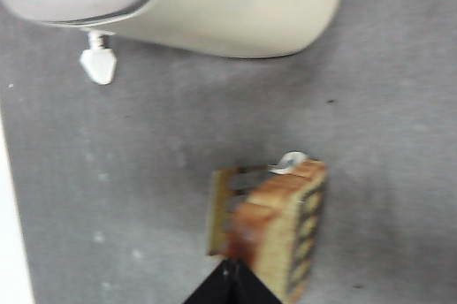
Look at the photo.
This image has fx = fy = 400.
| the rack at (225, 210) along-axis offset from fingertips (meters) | 0.186 |
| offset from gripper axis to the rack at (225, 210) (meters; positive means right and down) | (-0.005, 0.058) |
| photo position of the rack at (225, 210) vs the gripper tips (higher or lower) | higher |
